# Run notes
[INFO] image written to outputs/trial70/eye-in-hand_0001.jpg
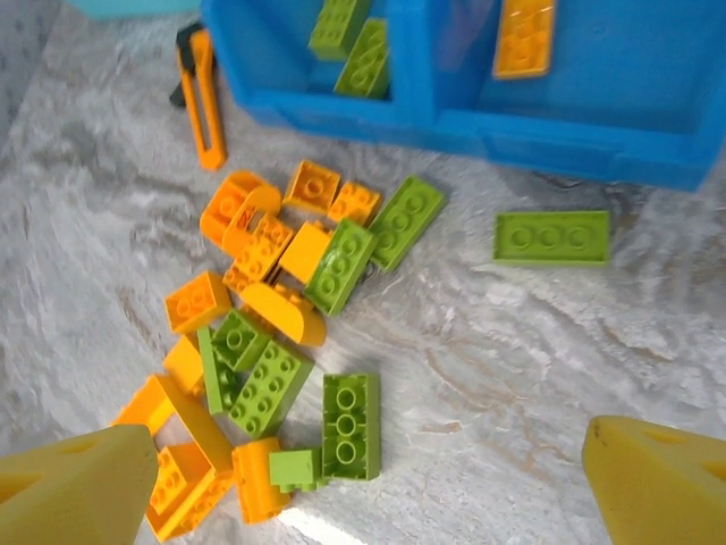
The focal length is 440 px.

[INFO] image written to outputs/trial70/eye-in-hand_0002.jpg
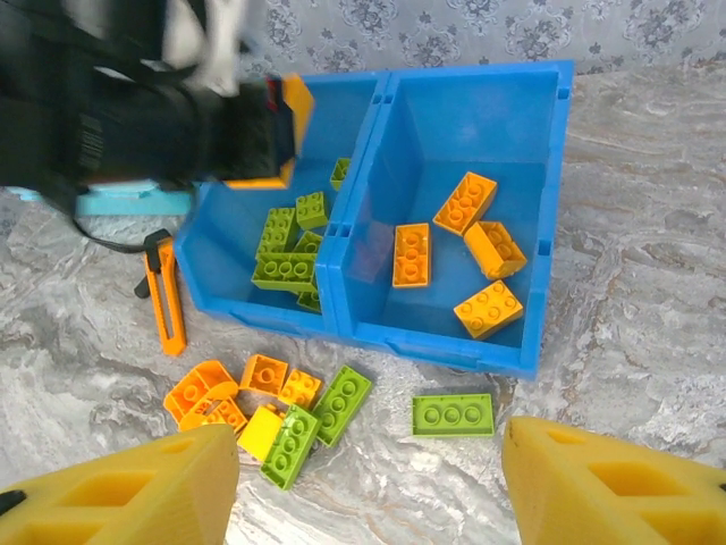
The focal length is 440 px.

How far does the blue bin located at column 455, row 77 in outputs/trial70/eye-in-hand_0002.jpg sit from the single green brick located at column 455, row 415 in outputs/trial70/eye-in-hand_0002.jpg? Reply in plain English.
About 281 mm apart.
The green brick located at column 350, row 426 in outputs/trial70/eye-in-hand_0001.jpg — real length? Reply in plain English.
close to 64 mm
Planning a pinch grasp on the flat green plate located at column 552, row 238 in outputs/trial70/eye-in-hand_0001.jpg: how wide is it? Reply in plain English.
About 32 mm across.
